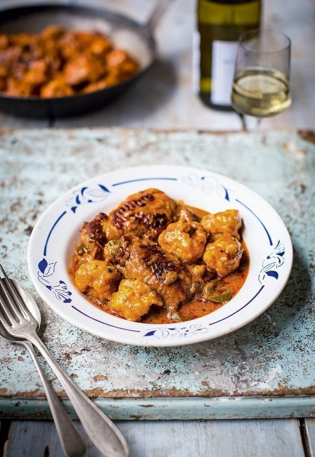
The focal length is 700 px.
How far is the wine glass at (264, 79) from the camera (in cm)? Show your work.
Edges: (261, 29), (261, 118)
Physical size ≈ 11.1 cm
Size in pixels = 118 - 29 = 89 px
Distance from the camera = focal length × physical size / size in pixels = 700 × 11.1 / 89 = 87.3 cm
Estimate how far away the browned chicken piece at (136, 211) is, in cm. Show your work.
Edges: (108, 215), (176, 215)
Physical size ≈ 6.7 cm
Size in pixels = 176 - 108 = 68 px
Distance from the camera = focal length × physical size / size in pixels = 700 × 6.7 / 68 = 69.0 cm
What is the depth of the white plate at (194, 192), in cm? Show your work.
Edges: (28, 255), (293, 255)
Physical size ≈ 25.1 cm
Size in pixels = 293 - 28 = 265 px
Distance from the camera = focal length × physical size / size in pixels = 700 × 25.1 / 265 = 66.3 cm
